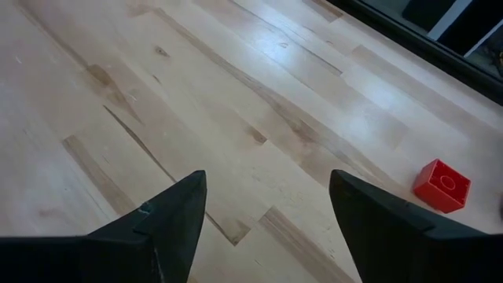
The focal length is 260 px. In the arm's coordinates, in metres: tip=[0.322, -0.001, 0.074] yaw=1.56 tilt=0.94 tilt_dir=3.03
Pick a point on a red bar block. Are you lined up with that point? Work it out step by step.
Red bar block: pixel (441, 188)
Going straight down, the gripper lands at: (248, 234)
Gap right in the picture ≈ 0.162 m
Gap up in the picture ≈ 0.038 m
Picture right, in the arm's axes = (cos(yaw), sin(yaw)) = (cos(1.56), sin(1.56)) = (0.011, 1.000)
Picture up, in the arm's axes = (-sin(yaw), cos(yaw)) = (-1.000, 0.011)
Move = gap right × picture right + gap up × picture up = 0.162 × (0.011, 1.000) + 0.038 × (-1.000, 0.011) = (-0.036, 0.162) m
New position = tip + move = (0.322, -0.001) + (-0.036, 0.162) = (0.286, 0.161) m
Distance to move = √((-0.036)² + 0.162²) = 0.166 m
Lined up (within 0.02 m)? 0.166 ≥ 0.02, so no
